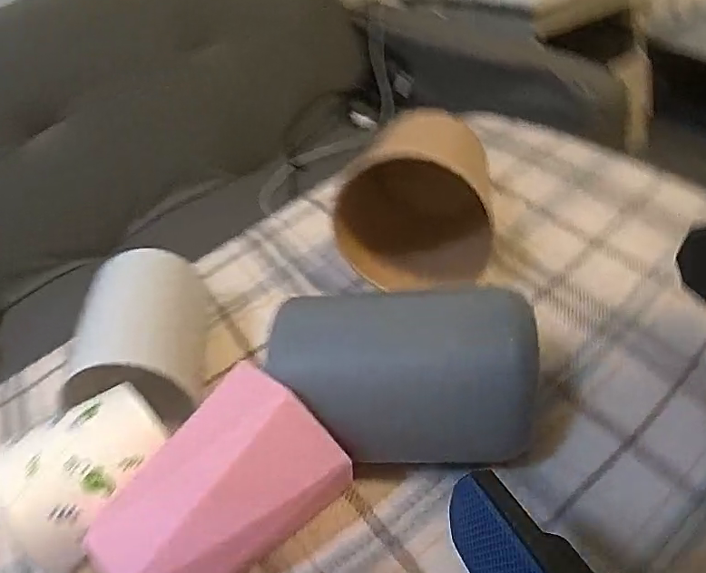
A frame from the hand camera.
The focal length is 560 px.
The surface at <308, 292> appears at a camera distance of 33.9 centimeters.
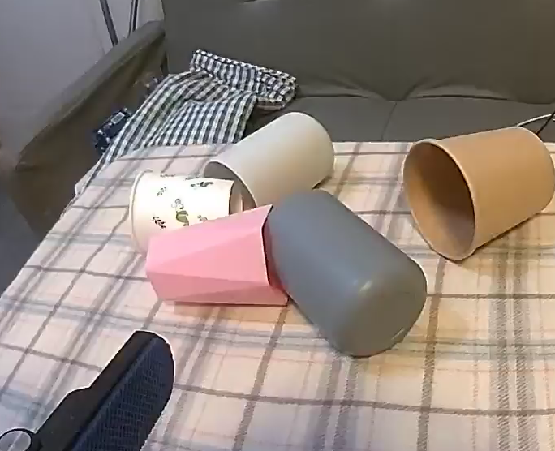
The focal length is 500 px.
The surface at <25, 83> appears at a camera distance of 168.0 centimeters.
